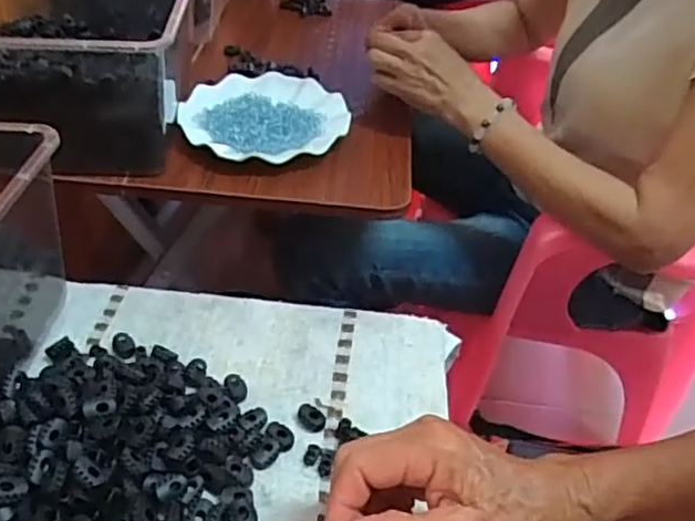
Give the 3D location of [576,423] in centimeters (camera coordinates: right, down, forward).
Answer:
(38.0, 27.6, 114.0)

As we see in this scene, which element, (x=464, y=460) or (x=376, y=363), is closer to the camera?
(x=464, y=460)

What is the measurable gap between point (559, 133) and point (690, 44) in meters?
0.17

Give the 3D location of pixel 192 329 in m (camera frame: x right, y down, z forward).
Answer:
(-0.126, 0.056, 0.522)

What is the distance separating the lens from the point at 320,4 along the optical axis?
1.02m

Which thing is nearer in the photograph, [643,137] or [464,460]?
[464,460]

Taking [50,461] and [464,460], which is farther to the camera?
[50,461]

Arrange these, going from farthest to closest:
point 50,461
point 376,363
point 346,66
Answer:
point 346,66 > point 376,363 > point 50,461

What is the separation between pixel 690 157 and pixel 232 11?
0.62 m

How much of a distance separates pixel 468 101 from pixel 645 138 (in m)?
0.18

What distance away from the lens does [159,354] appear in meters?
0.51

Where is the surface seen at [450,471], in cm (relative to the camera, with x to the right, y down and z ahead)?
(5.0, 10.4, 32.6)

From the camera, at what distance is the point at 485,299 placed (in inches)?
33.49

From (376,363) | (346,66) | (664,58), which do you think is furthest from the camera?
(346,66)

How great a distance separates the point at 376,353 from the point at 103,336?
22.2cm

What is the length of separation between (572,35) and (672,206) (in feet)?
0.91

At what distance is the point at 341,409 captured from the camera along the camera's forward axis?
1.603 ft

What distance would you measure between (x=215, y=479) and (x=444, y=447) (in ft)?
0.58

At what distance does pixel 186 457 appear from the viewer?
1.377ft

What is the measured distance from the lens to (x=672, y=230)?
0.64m

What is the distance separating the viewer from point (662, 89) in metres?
0.67

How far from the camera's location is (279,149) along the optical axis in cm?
68.2

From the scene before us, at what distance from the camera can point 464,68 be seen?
69.8 centimetres
